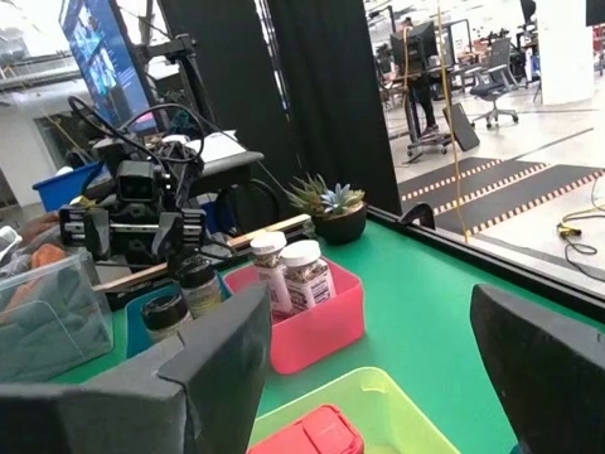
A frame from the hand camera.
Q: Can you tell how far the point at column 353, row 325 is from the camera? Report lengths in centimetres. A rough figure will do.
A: That's 44 centimetres.
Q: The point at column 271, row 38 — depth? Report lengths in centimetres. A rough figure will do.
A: Looks like 227 centimetres.
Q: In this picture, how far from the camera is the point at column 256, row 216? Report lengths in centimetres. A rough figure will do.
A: Somewhere near 167 centimetres.
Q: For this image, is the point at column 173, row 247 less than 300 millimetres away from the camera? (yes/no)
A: No
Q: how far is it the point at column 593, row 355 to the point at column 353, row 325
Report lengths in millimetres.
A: They're about 390 millimetres apart.
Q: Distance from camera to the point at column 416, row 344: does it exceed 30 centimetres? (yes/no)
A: Yes
